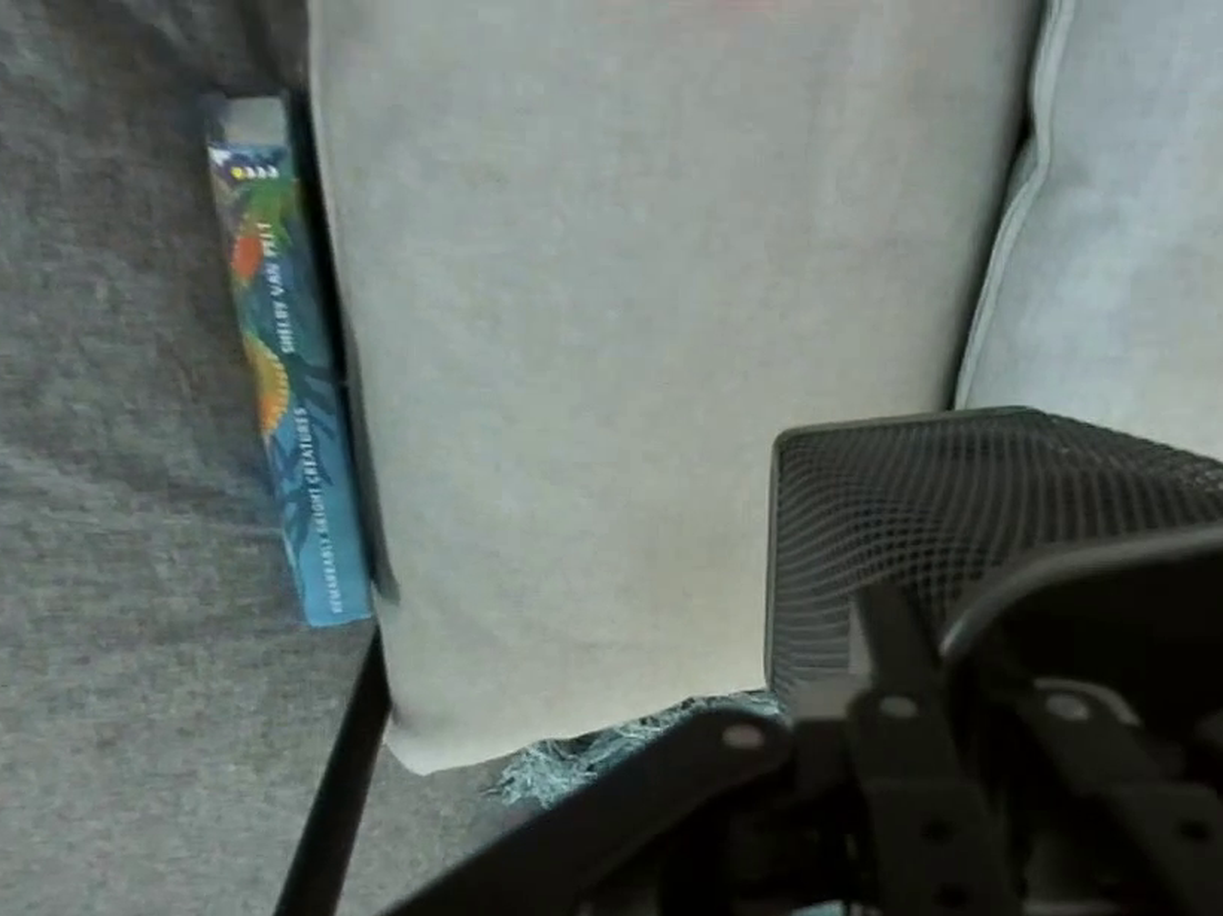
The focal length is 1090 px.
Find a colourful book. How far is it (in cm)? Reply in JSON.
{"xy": [289, 352], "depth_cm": 49.2}
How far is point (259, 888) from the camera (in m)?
0.94
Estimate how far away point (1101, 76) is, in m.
0.40
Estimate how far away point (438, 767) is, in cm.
66.4
